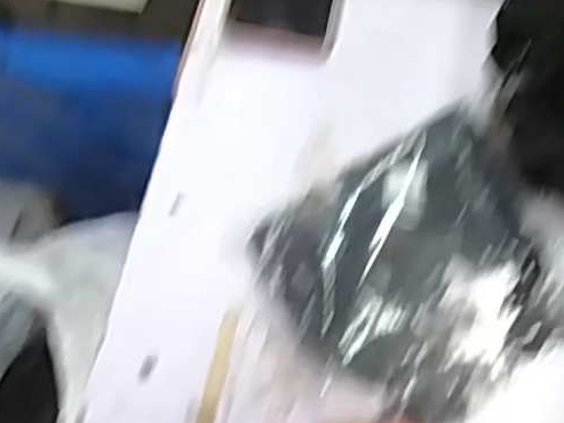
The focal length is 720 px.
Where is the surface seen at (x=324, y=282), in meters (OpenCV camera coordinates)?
(0.027, 0.043, 0.446)

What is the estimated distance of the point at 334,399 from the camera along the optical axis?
43.4cm

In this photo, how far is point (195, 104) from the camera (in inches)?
20.67

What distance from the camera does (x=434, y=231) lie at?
0.457m

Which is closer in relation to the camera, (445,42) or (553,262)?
(553,262)

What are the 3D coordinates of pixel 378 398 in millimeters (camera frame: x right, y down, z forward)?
(58, 112, 435)

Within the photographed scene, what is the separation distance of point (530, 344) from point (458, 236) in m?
0.083

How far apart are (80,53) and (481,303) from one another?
0.548 meters

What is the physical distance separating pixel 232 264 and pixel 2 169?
676mm

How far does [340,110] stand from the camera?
1.677 ft

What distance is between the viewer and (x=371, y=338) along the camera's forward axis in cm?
44.1

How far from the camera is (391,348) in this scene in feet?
1.443

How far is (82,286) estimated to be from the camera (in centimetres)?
61.2

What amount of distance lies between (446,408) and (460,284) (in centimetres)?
7.7

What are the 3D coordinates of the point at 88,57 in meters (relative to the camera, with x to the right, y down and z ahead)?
(-0.187, -0.160, 0.835)

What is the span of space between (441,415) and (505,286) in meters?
0.088

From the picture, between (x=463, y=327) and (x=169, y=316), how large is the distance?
183 millimetres

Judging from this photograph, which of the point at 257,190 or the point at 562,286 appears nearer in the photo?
the point at 562,286

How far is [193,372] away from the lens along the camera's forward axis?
47.3 centimetres

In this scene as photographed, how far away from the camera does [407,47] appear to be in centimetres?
50.7
